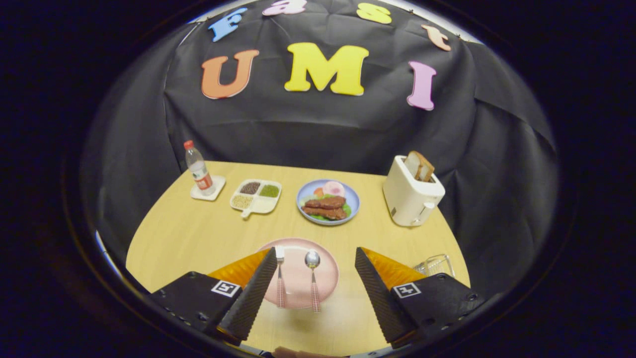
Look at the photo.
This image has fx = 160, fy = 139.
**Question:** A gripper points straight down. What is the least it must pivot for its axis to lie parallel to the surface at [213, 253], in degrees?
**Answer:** 90°

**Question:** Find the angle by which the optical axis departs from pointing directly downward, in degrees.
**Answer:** 54°

